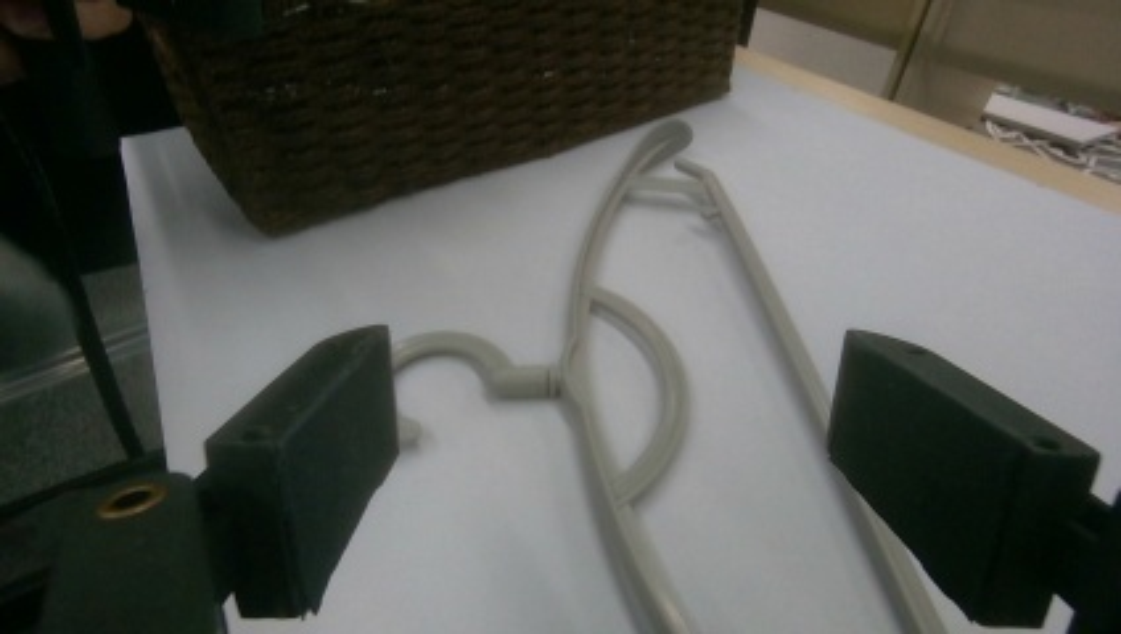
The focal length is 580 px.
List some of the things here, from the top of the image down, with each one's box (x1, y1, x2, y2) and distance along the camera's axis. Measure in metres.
brown wicker basket: [151, 0, 740, 235]; 0.307 m
gray plastic clothes hanger: [394, 122, 944, 634]; 0.204 m

